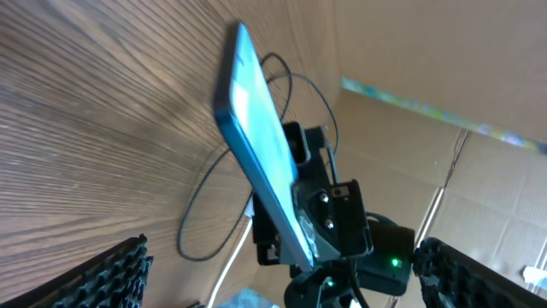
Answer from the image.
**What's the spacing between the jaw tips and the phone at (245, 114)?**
5.2 centimeters.

